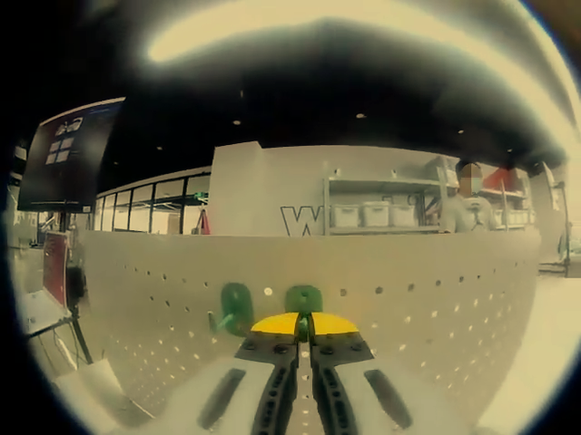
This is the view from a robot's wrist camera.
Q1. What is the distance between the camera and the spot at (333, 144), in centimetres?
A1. 280.8 cm

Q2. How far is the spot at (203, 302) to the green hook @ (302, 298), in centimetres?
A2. 8.2 cm

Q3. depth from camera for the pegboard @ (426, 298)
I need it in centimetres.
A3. 11.5 cm

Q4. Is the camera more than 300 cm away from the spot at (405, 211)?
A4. no

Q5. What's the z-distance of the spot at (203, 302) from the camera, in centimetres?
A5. 13.0 cm

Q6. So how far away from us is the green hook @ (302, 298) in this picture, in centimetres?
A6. 12.0 cm

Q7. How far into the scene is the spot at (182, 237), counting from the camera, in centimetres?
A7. 13.7 cm

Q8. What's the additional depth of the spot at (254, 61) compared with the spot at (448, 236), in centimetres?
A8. 123.6 cm

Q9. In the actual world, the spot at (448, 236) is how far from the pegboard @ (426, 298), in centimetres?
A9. 5.1 cm

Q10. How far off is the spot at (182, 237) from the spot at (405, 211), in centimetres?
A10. 224.0 cm

